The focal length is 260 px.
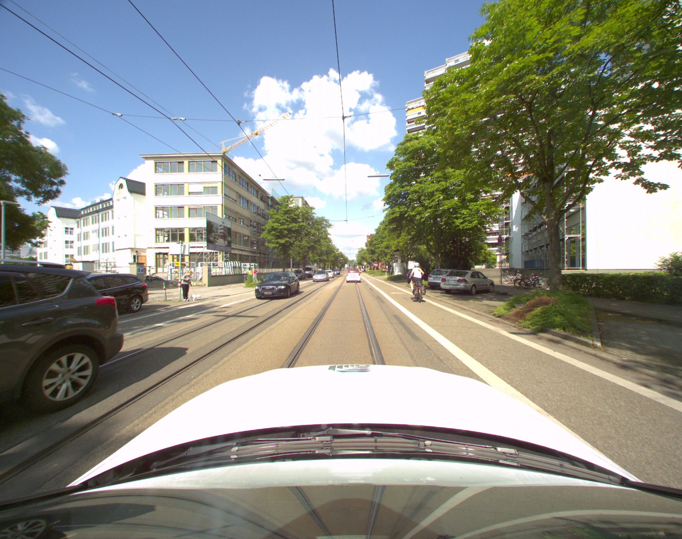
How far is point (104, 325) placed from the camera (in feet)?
10.8

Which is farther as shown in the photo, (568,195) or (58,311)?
(568,195)

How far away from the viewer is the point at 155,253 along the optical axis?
43.6 meters

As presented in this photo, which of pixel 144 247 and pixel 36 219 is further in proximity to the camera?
pixel 144 247

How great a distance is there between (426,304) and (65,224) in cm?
10692

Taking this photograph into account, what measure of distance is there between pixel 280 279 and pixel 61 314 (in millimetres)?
13610

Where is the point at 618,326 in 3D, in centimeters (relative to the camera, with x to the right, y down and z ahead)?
(727, 153, 679)

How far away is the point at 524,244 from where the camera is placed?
1251 inches

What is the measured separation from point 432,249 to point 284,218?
18.7 metres

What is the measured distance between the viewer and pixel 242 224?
172 feet

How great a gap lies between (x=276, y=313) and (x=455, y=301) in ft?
26.9

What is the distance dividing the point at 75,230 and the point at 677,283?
114 m

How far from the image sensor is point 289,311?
30.6 feet

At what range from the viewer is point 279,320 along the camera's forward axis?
767 cm

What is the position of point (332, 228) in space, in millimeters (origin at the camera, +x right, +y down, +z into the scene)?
(-2441, -7074, 46018)

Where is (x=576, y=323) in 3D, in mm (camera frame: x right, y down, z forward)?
(5332, 1262, 5911)

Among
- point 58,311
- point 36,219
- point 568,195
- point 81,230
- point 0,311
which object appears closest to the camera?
point 0,311

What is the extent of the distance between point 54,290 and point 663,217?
23298 mm

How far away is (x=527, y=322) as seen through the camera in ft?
21.4

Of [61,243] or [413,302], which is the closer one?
[413,302]

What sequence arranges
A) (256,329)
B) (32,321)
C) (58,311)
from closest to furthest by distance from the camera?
(32,321) < (58,311) < (256,329)

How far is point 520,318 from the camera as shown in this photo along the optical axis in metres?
6.96

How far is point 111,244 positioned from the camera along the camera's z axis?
63.8 metres
